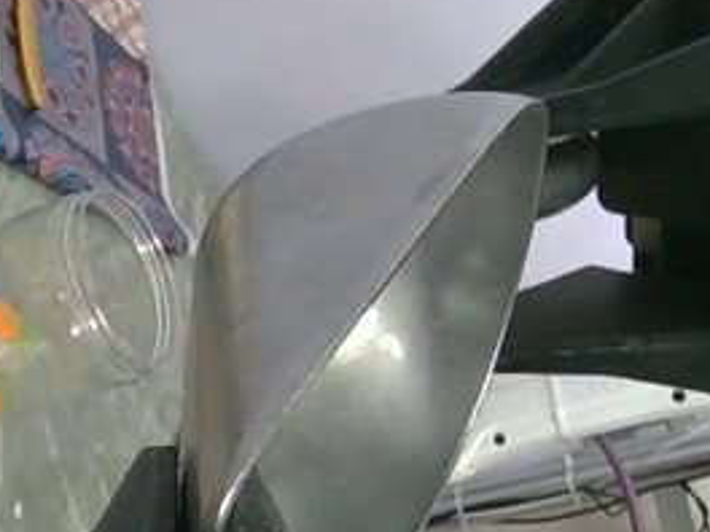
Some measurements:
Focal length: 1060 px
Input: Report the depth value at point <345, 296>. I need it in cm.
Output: 14.1 cm
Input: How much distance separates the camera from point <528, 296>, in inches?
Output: 10.2 in
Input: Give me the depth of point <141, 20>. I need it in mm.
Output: 814 mm
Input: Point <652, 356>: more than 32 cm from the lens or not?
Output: no
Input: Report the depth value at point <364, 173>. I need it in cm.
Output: 17.3 cm
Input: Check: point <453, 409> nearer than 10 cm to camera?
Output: no
